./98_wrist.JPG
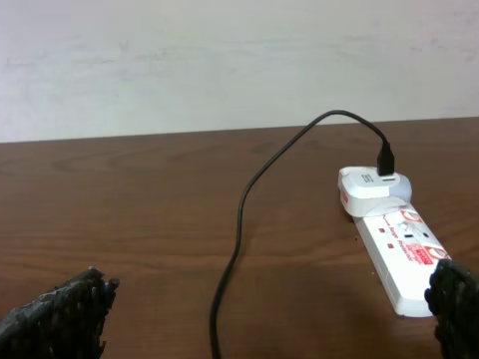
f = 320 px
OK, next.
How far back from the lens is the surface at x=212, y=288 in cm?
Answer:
approx. 30.2 centimeters
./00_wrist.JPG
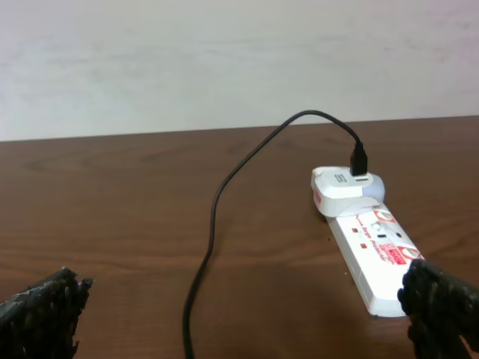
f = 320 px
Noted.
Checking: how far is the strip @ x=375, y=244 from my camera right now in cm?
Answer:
approx. 30.2 centimeters
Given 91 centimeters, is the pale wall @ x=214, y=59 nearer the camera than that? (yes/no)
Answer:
yes
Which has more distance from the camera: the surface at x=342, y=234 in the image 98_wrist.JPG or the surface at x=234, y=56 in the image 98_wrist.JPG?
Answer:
the surface at x=234, y=56 in the image 98_wrist.JPG
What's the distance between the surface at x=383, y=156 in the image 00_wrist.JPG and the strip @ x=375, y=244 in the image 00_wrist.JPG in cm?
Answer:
approx. 24.1 centimeters
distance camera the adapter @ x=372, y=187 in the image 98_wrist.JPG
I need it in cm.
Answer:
approx. 32.3 centimeters
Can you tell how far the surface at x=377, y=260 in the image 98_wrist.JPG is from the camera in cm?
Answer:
approx. 29.3 centimeters
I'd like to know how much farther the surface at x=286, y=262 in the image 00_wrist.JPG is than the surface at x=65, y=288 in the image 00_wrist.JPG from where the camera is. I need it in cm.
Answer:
approx. 23.3 centimeters
